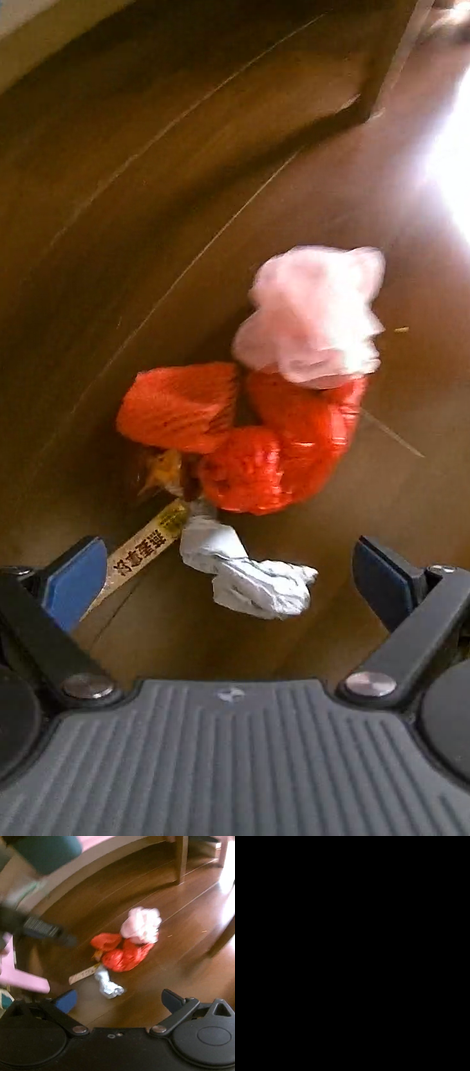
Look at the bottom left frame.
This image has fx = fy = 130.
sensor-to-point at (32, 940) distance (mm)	710
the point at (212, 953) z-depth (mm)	349
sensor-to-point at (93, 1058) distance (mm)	38
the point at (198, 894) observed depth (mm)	461
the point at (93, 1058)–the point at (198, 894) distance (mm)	624
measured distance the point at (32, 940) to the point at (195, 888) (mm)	930
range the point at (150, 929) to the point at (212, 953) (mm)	216
